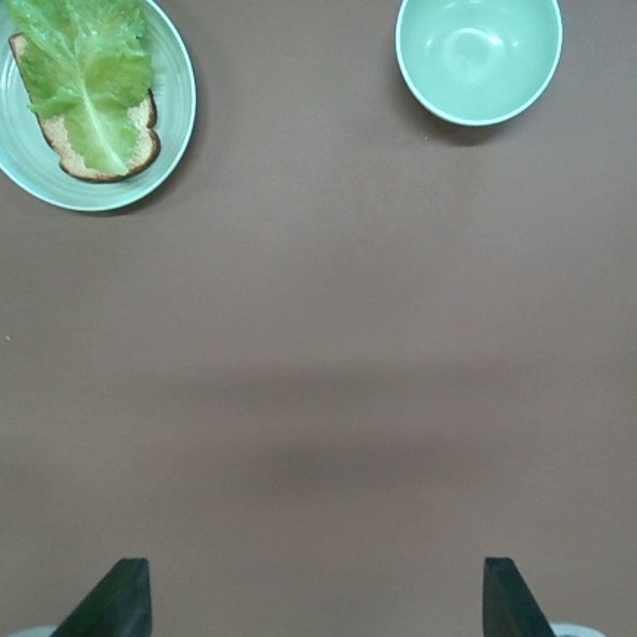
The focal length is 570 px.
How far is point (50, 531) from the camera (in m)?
0.589
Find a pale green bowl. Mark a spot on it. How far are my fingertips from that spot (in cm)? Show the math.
Where the fingertips would meet: pixel (318, 571), depth ≈ 16.4 cm
Pale green bowl: pixel (477, 59), depth ≈ 48.7 cm
Ahead = object depth - fingertip depth = 48.7 - 16.4 = 32.3 cm
Right of the fingertips ≈ 11.7 cm
Down from the fingertips ≈ -32.0 cm
Straight-line distance = √(ahead² + right² + down²) = √(32.3² + 11.7² + (-32.0)²) = 46.9 cm
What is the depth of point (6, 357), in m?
0.555
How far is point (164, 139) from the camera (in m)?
0.509
